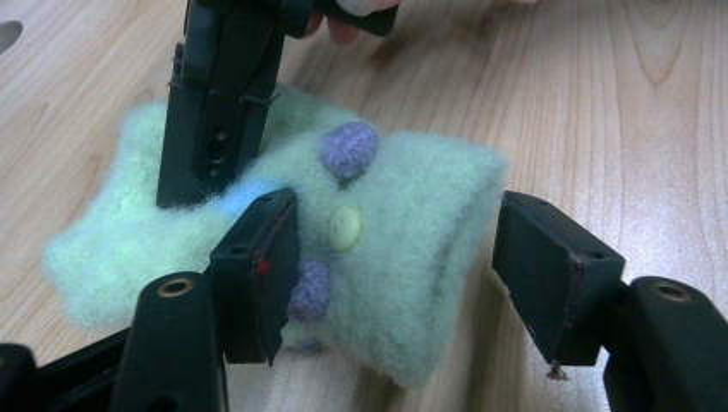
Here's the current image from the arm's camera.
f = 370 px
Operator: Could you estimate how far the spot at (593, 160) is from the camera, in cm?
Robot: The camera is 12.1 cm from the spot at (593, 160).
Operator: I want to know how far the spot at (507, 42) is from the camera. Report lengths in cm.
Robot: The camera is 15.4 cm from the spot at (507, 42).
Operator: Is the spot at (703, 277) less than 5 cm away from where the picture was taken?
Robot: No.
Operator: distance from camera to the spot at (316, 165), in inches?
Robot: Approximately 3.9 in.
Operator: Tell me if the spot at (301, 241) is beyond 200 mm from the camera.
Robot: No.
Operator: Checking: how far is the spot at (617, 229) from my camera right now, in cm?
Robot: Somewhere near 10.8 cm.
